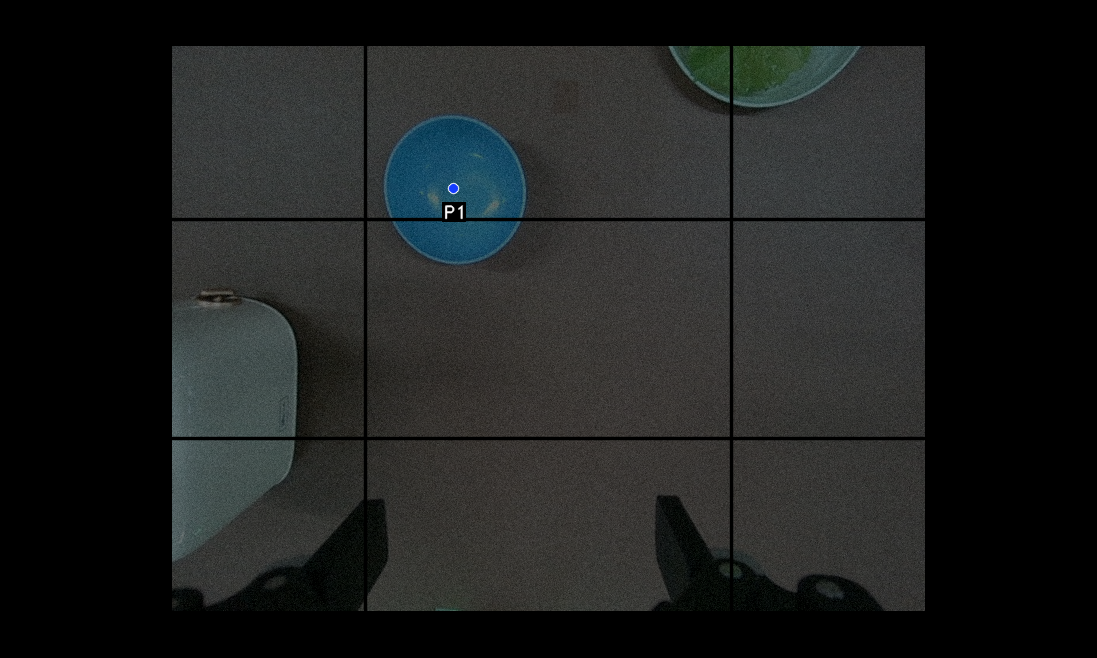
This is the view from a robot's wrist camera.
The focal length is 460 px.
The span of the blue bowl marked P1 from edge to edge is 13.5 centimetres.
